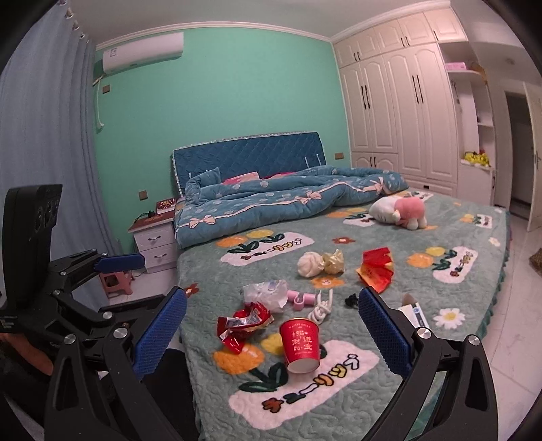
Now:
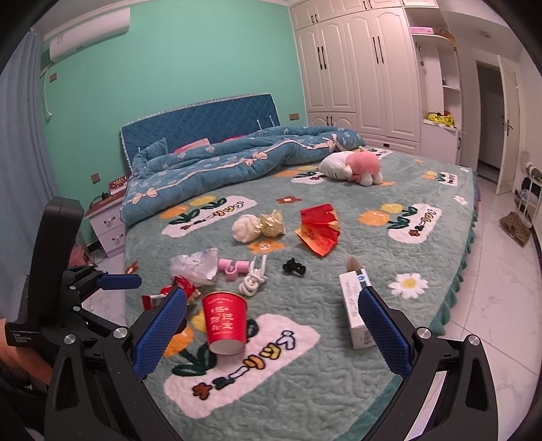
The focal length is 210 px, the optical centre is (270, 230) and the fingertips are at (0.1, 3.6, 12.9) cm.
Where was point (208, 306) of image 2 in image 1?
[289, 330]
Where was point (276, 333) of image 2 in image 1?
[343, 356]
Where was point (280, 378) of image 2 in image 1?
[347, 392]
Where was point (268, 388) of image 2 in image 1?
[336, 401]
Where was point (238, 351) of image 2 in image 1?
[311, 370]
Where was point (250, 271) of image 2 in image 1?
[318, 303]
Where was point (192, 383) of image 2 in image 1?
[262, 398]
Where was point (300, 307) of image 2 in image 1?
[362, 335]
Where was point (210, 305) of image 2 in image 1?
[291, 329]
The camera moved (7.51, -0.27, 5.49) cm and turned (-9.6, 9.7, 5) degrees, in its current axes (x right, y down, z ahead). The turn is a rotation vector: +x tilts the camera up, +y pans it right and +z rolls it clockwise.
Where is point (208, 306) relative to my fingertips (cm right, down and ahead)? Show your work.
Same point in image 1: (289, 330)
Lens distortion: too large to triangulate
Depth by eye: about 27.6 cm
Right of the camera: about -8.7 cm
Down from the camera: about 10.9 cm
From the fingertips = (right, down, depth) - fingertips = (-8.7, 10.9, 27.6) - (0.1, 3.6, 12.9) = (-8.8, 7.3, 14.7) cm
Between the fingers? no
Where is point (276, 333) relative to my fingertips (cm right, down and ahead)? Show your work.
Same point in image 1: (343, 356)
Lens distortion: too large to triangulate
Depth by eye: about 28.3 cm
Right of the camera: about 1.0 cm
Down from the camera: about 15.3 cm
From the fingertips = (right, down, depth) - fingertips = (1.0, 15.3, 28.3) - (0.1, 3.6, 12.9) = (0.9, 11.7, 15.4) cm
Between the fingers? no
